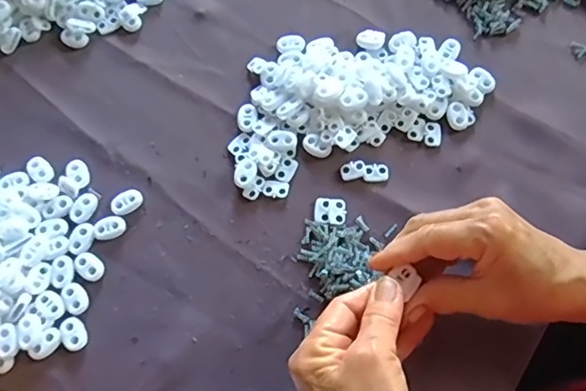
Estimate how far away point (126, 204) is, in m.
0.39
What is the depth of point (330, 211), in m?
0.39
